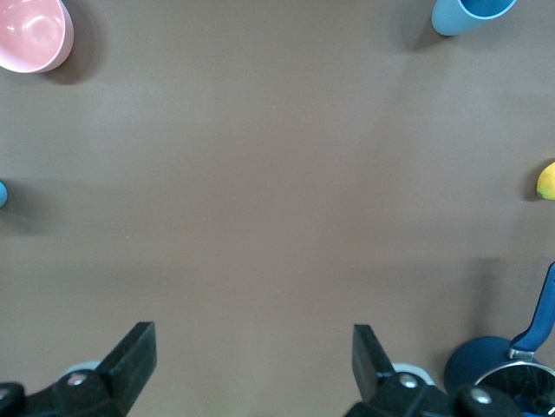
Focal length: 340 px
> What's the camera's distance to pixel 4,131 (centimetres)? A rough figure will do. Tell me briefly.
In this image, the depth of pixel 4,131 is roughly 56 cm.
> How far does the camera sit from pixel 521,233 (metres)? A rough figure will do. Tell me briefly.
From the viewpoint of this photo, pixel 521,233 is 0.57 m away.
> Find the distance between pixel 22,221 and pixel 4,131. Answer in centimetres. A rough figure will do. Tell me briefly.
A string stretched from pixel 22,221 to pixel 4,131 would measure 16 cm.
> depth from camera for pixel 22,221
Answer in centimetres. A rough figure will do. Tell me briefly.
The z-distance from the camera to pixel 22,221 is 59 cm.
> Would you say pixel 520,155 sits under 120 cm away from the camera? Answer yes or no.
yes
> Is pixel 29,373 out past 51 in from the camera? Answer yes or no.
no
